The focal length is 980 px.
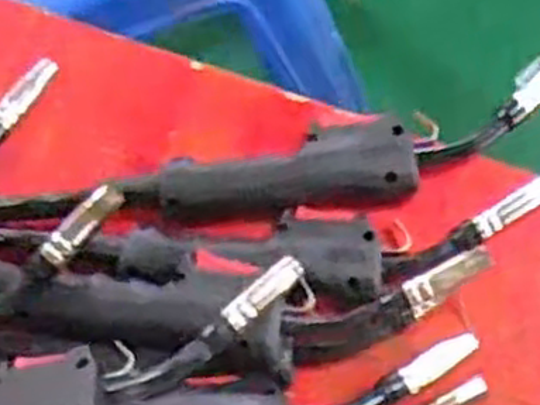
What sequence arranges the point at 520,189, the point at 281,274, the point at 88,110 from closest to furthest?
the point at 281,274
the point at 520,189
the point at 88,110

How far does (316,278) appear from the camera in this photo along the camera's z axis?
572mm

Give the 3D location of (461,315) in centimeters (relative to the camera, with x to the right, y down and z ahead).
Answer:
(11.5, 6.8, 58.2)

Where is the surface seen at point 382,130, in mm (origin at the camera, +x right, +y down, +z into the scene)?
(68, -44, 592)

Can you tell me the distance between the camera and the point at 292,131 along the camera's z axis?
609mm

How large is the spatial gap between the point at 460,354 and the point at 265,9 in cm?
55.9

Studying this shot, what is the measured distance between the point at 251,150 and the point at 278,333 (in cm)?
12.3

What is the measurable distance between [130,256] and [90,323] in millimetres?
47

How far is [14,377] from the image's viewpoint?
53.8cm

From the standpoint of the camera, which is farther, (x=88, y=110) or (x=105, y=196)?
(x=88, y=110)

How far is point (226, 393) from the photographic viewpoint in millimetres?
545

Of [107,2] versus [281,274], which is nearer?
[281,274]

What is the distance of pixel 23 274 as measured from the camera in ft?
1.881

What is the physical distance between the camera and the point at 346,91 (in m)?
1.213

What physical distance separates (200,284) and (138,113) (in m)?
0.140

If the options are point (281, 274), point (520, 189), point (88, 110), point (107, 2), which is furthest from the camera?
point (107, 2)

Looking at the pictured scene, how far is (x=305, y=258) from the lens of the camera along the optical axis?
22.65 inches

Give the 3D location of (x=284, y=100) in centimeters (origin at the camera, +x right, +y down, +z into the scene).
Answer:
(0.9, -6.3, 62.1)

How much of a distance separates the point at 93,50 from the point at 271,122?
13.3cm

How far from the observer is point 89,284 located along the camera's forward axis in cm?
56.9

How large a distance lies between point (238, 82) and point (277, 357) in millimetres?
185

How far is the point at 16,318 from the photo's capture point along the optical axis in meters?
0.578

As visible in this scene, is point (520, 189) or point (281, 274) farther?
point (520, 189)
